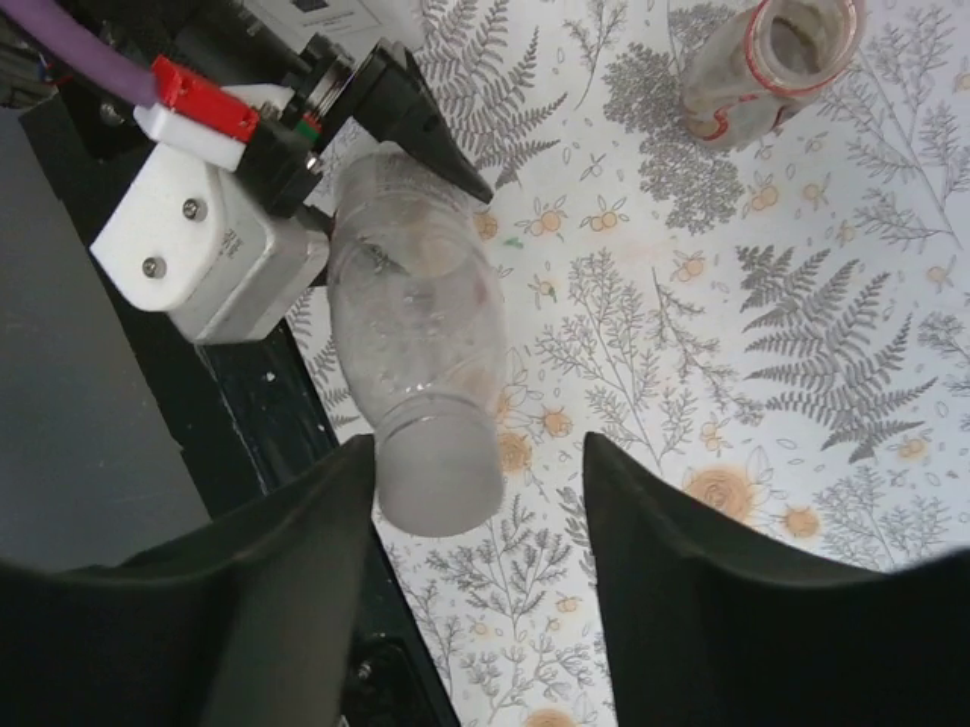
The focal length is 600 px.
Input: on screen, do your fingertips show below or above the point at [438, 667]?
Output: above
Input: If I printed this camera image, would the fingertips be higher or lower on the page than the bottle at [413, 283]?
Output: lower
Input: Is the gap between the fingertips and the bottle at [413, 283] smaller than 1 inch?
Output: no
